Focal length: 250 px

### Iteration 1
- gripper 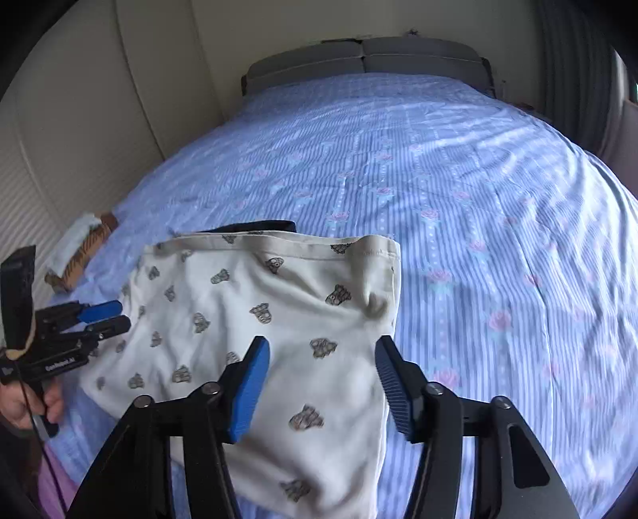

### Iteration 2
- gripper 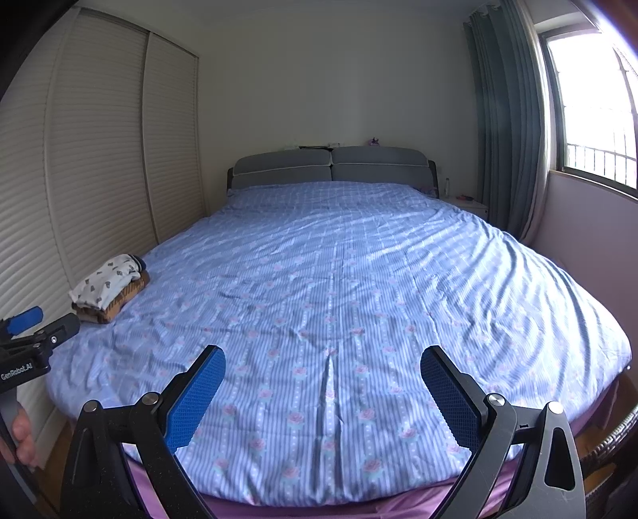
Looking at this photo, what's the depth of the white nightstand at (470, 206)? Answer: Approx. 2000 millimeters.
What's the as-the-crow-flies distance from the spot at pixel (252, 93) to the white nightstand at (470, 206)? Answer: Approx. 2387 millimeters.
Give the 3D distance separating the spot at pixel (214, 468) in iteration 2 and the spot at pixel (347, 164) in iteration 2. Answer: Approx. 2090 millimeters.
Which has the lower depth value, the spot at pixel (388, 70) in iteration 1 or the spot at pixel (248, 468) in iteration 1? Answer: The spot at pixel (248, 468) in iteration 1.
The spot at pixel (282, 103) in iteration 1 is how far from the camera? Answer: Approx. 1044 millimeters.
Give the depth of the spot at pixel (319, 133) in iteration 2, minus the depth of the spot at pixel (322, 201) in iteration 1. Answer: 1732 millimeters.
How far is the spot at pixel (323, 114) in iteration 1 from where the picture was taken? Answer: Approx. 605 millimeters.
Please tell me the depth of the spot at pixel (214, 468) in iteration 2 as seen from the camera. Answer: Approx. 227 millimeters.
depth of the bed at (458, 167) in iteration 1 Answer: Approx. 306 millimeters.
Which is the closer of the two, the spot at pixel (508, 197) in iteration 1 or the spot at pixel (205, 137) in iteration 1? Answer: The spot at pixel (508, 197) in iteration 1.
